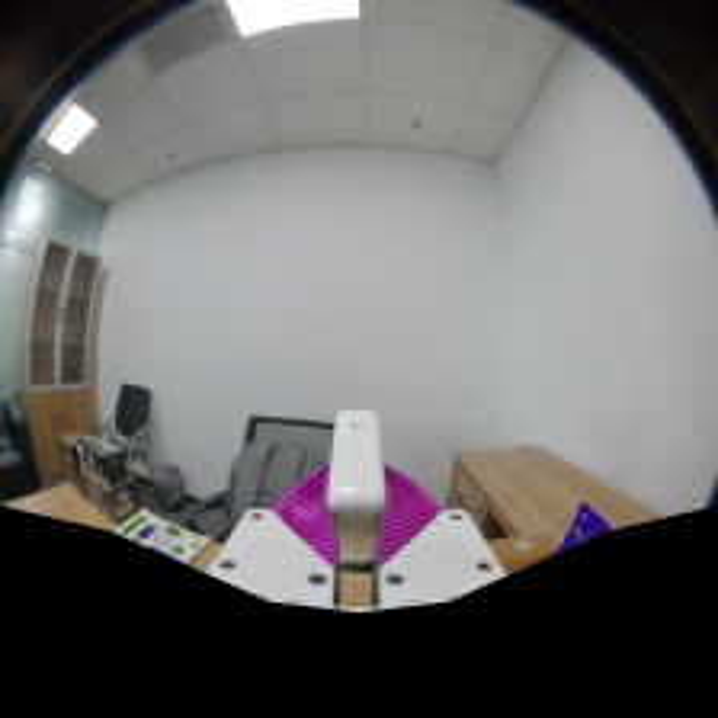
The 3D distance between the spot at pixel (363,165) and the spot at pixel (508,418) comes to 1.8 m.
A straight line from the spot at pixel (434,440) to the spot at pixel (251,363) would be 1.1 m long.
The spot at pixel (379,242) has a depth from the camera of 1.5 m.
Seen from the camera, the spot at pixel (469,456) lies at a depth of 1.0 m.
